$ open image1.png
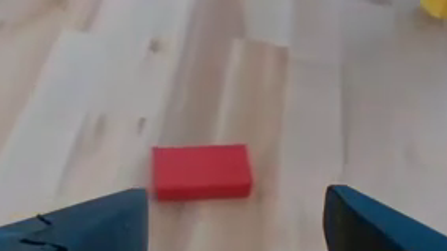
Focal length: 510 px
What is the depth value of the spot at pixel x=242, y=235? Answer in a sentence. From where the picture was taken, the spot at pixel x=242, y=235 is about 304 millimeters away.
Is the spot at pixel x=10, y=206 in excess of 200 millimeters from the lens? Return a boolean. true
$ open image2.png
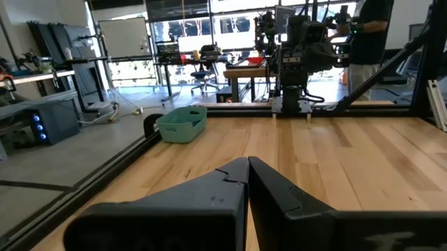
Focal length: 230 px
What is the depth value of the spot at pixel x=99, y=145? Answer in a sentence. The spot at pixel x=99, y=145 is at a depth of 2902 millimeters.
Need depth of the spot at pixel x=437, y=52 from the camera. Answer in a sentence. The distance between the lens and the spot at pixel x=437, y=52 is 598 millimeters.
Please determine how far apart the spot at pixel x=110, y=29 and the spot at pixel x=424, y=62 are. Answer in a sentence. The real-world distance between the spot at pixel x=110, y=29 and the spot at pixel x=424, y=62 is approximately 4949 millimeters.
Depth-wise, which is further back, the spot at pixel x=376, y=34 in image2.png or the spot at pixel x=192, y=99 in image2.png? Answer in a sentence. Comparing the spot at pixel x=192, y=99 in image2.png and the spot at pixel x=376, y=34 in image2.png, the more distant object is the spot at pixel x=192, y=99 in image2.png.
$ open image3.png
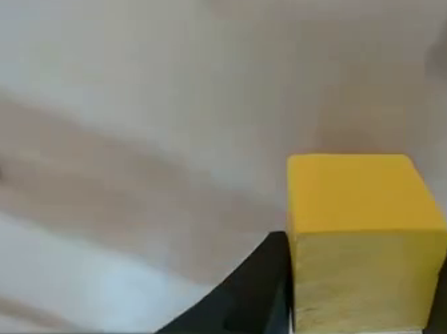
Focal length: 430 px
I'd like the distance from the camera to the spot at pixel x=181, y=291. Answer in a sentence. The distance between the lens and the spot at pixel x=181, y=291 is 152 millimeters.
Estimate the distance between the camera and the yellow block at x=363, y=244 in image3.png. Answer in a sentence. The range from the camera to the yellow block at x=363, y=244 in image3.png is 81 millimeters.
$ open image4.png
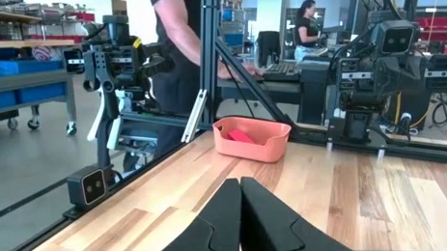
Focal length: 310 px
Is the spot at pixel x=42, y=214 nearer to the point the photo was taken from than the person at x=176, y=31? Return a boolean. false
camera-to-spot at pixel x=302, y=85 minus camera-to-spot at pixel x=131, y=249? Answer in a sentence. The extra depth of the spot at pixel x=302, y=85 over the spot at pixel x=131, y=249 is 869 millimeters.
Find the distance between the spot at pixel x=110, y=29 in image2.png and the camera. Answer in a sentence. The spot at pixel x=110, y=29 in image2.png lies at roughly 4331 millimeters from the camera.
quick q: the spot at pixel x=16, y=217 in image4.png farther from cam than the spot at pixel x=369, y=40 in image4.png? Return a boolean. true
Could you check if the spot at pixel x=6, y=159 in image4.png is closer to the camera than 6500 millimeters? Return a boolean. true
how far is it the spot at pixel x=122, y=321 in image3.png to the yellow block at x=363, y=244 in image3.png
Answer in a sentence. The spot at pixel x=122, y=321 in image3.png and the yellow block at x=363, y=244 in image3.png sit about 112 millimeters from each other.
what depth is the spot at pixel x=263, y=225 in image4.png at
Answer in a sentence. The camera sees the spot at pixel x=263, y=225 in image4.png at a depth of 71 millimeters.
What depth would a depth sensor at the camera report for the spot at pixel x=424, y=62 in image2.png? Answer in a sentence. Relative to the camera, the spot at pixel x=424, y=62 in image2.png sits at a depth of 614 millimeters.
